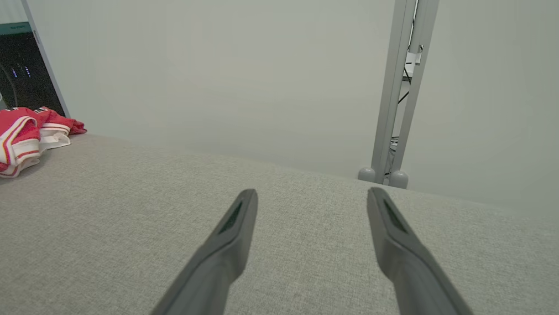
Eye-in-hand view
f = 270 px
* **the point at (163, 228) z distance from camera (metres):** 0.258
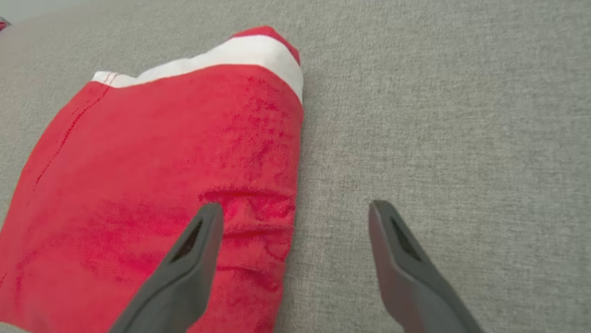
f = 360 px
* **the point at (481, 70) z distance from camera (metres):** 0.175
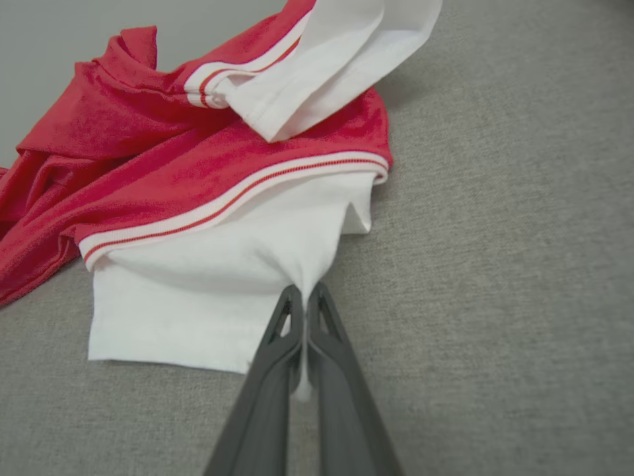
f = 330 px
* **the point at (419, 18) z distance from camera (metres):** 0.143
